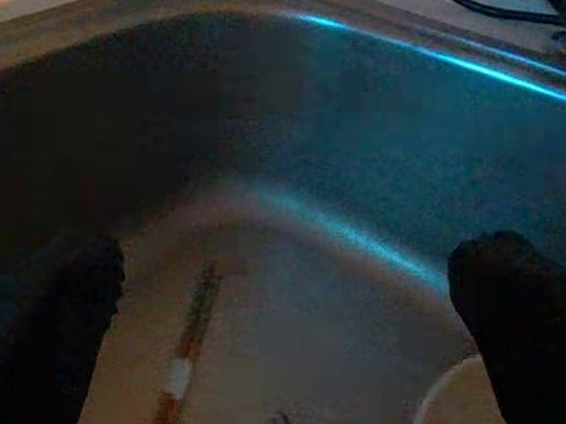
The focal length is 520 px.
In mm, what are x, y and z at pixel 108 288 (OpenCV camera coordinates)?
(-32, 14, 92)

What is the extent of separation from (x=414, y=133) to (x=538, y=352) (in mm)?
293

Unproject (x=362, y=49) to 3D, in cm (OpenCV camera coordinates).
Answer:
(5.4, -11.3, 35.2)

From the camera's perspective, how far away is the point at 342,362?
353 millimetres

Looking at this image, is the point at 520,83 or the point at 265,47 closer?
the point at 520,83

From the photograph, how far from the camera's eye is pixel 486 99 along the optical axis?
32.4cm

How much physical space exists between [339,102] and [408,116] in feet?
0.169

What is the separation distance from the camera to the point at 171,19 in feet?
1.113

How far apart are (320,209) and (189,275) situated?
120 millimetres

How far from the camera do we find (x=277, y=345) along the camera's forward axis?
35.9 cm

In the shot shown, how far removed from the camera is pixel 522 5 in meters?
0.366

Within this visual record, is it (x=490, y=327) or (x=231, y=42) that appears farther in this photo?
(x=231, y=42)

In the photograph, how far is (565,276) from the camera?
83 mm

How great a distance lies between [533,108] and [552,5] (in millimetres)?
97

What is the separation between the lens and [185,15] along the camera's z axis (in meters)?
0.345

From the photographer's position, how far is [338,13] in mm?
362

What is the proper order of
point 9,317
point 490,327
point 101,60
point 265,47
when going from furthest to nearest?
point 265,47, point 101,60, point 490,327, point 9,317

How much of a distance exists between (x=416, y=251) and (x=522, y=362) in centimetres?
32.0

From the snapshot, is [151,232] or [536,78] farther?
[151,232]

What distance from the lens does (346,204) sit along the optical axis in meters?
0.415

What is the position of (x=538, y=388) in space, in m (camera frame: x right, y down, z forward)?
(0.039, 0.027, 0.080)

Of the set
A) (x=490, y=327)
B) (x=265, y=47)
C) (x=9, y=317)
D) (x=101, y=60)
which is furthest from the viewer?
(x=265, y=47)

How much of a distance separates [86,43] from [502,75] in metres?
0.254
